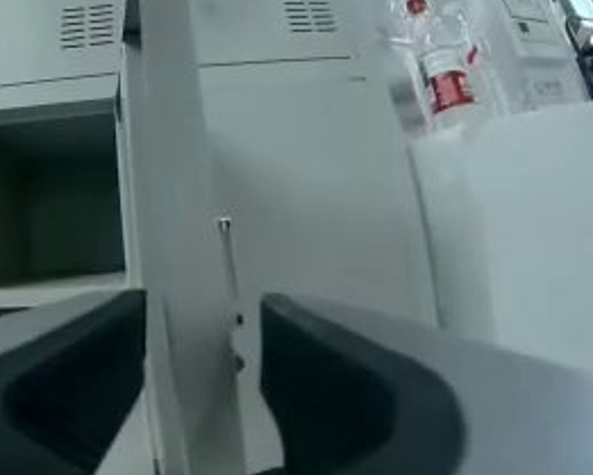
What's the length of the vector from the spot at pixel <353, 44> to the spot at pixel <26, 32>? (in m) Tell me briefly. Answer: It's about 0.425 meters.
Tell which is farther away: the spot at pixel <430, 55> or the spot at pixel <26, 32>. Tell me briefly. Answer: That would be the spot at pixel <430, 55>.
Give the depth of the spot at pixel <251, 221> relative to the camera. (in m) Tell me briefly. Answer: The spot at pixel <251, 221> sits about 0.363 meters away.
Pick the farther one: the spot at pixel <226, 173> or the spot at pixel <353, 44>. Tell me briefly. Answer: The farther one is the spot at pixel <353, 44>.
